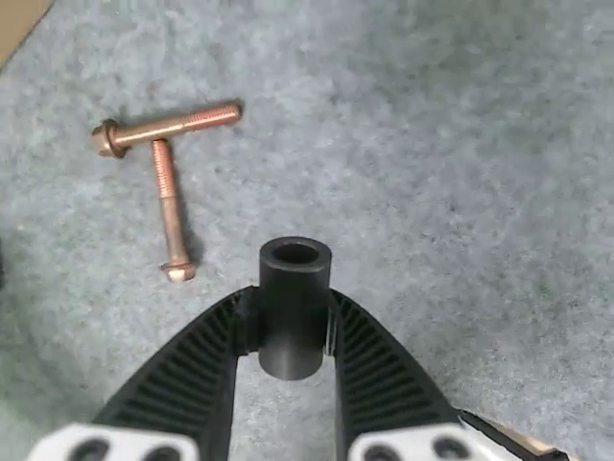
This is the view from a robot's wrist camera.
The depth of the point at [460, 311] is 0.238 meters.
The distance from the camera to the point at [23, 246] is 0.254 meters.
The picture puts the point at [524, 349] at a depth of 0.239 meters.
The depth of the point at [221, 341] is 0.105 meters.
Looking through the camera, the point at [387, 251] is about 0.234 meters away.
